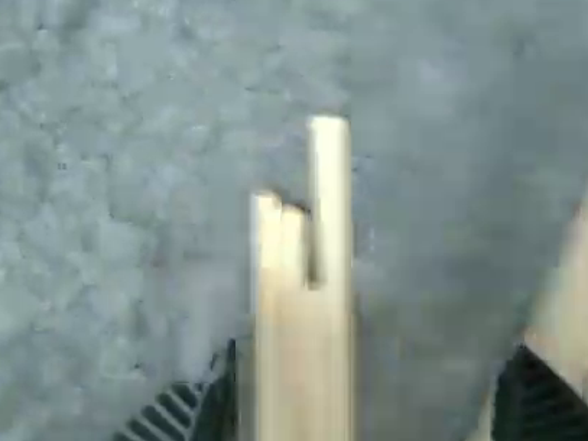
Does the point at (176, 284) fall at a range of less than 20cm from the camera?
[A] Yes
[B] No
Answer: [A]
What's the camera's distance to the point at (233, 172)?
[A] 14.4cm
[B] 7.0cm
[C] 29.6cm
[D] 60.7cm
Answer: [A]
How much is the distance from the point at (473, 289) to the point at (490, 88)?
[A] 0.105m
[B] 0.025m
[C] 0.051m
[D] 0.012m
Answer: [C]
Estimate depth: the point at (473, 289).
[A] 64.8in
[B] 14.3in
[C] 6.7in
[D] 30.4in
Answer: [C]
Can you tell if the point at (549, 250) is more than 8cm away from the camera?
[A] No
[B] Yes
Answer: [B]
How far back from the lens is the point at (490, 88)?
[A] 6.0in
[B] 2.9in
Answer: [A]
